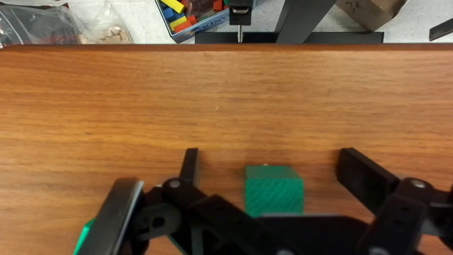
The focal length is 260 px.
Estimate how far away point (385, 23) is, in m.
0.84
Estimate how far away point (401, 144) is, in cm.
15.8
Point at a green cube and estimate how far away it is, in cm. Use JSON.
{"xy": [274, 184], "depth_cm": 14.1}
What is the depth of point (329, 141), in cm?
16.2
